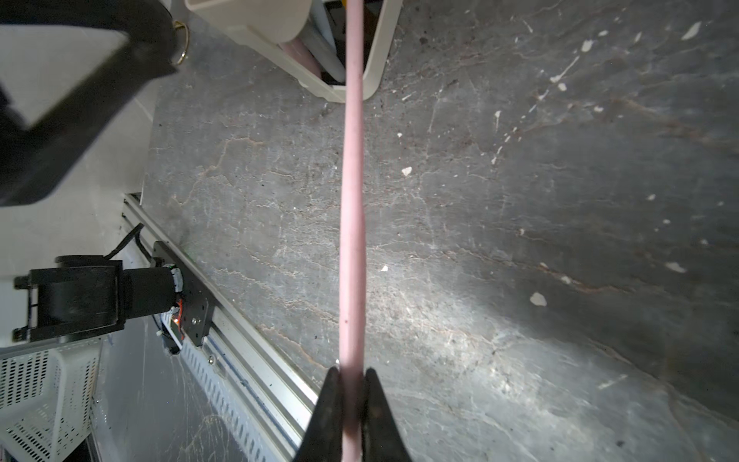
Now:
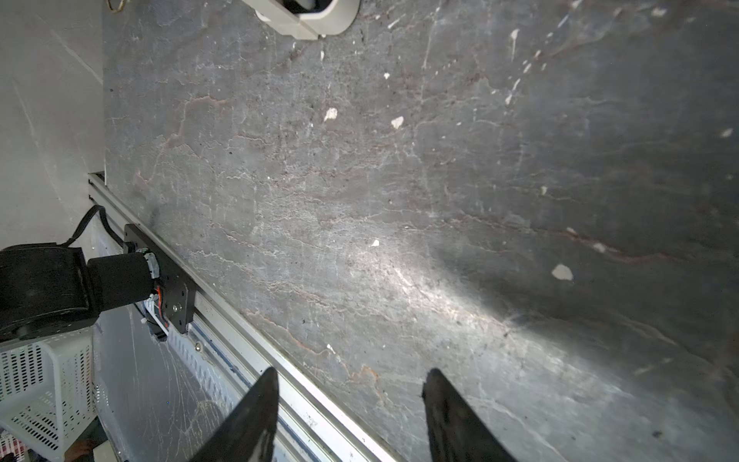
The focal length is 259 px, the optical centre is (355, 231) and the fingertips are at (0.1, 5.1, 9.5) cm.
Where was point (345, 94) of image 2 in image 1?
[365, 146]
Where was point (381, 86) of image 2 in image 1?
[394, 142]
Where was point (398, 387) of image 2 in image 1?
[400, 401]
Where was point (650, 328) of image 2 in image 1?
[609, 348]
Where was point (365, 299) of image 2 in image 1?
[373, 318]
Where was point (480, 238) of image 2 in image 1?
[472, 268]
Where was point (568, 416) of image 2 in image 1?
[547, 428]
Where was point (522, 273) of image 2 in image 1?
[506, 298]
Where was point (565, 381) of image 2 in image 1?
[544, 395]
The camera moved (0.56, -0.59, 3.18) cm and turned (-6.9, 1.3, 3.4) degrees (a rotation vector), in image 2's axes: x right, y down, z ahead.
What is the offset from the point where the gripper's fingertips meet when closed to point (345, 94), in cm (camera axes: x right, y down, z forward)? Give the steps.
In image 1: (365, 146)
Lens distortion: small, but non-square pixels can throw off triangulation
Depth by eye ≈ 17.3 cm
Right of the camera ≈ -0.7 cm
Down from the camera ≈ -8.5 cm
Offset = (right, down, depth) - fingertips = (-0.7, -8.5, 17.3) - (0.1, 5.1, 9.5) = (-0.8, -13.6, 7.8) cm
Is that point where the fingertips would close? no
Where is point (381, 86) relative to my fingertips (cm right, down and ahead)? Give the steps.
In image 1: (394, 142)
Lens distortion: small, but non-square pixels can throw off triangulation
Depth by eye ≈ 15.9 cm
Right of the camera ≈ 1.6 cm
Down from the camera ≈ -8.3 cm
Offset = (right, down, depth) - fingertips = (1.6, -8.3, 15.9) - (0.1, 5.1, 9.5) = (1.5, -13.4, 6.4) cm
Is that point where the fingertips would close? no
